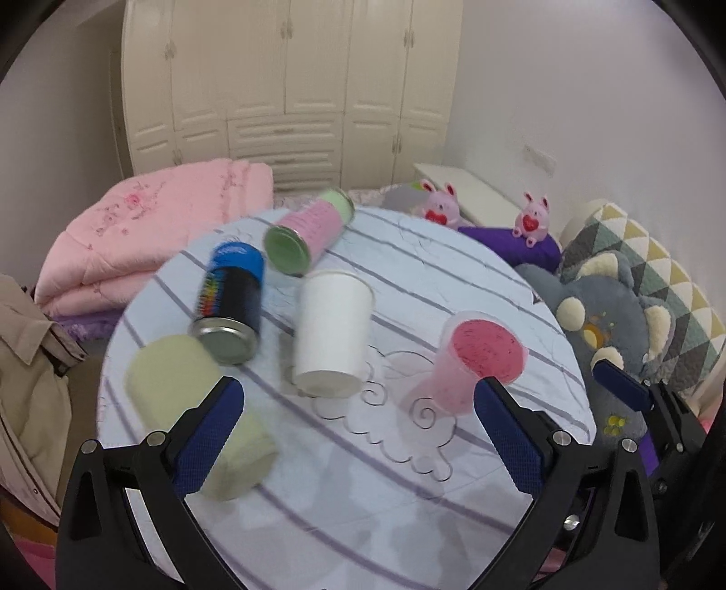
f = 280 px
**If the two vertical halves of the frame changed places, would the translucent pink cup @ [477, 347] be found to the left of the centre line?
[1] yes [2] no**
[1] yes

**An arrow in the image starts at the white paper cup @ [336, 300] and ends at the translucent pink cup @ [477, 347]. Ignoring vertical movement, which way does it point, right or left?
[1] right [2] left**
[1] right

